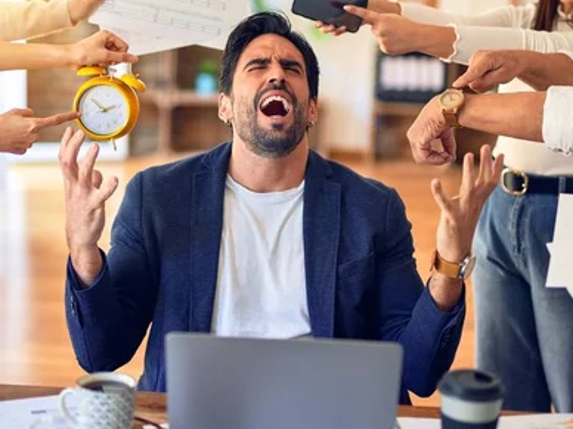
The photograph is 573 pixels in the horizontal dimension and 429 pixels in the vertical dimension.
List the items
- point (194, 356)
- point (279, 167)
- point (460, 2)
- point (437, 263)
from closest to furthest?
point (194, 356), point (437, 263), point (279, 167), point (460, 2)

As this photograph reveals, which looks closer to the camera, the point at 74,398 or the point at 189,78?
the point at 74,398

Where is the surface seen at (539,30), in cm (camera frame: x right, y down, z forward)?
(60, -44, 265)

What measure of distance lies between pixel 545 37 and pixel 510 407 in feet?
2.97

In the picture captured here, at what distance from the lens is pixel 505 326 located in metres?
2.68

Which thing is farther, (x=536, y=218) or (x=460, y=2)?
(x=460, y=2)

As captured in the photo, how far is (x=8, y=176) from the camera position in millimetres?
6521

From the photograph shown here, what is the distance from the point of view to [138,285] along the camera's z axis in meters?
2.15

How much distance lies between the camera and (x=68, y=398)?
1.73 m

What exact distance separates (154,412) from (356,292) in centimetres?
53

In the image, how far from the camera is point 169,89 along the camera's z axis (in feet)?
25.6

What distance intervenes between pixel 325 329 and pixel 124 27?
0.78 metres

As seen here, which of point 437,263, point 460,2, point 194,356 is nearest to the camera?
point 194,356

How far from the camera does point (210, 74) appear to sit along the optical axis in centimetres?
782

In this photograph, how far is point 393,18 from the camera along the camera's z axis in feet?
7.96

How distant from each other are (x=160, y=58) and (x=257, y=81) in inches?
229

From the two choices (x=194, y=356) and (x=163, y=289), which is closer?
(x=194, y=356)

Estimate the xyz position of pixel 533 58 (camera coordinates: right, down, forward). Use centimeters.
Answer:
(50, -31, 224)

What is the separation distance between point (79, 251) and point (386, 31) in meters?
0.88

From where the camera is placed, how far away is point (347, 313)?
83.5 inches

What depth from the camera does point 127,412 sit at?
1.60 metres

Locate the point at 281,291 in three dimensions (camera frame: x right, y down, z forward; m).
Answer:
(-0.01, 0.15, 2.15)

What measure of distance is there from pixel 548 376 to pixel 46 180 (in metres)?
4.80
